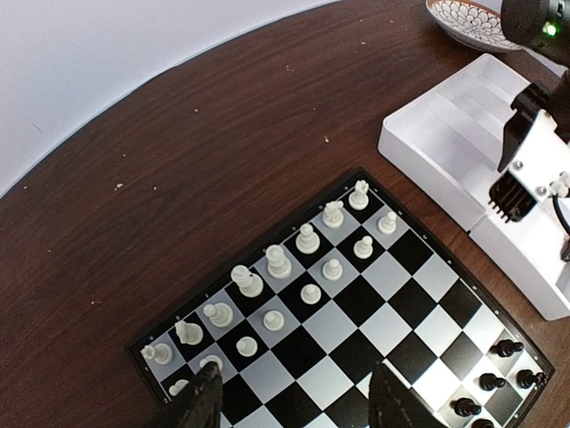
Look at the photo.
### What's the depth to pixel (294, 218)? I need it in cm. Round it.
27 cm.

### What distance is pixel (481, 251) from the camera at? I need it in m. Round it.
0.25 m.

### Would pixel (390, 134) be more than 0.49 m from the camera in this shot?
No.

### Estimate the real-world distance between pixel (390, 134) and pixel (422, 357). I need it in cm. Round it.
21 cm.

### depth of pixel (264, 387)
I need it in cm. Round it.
20 cm.

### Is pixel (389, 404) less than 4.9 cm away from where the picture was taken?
No.

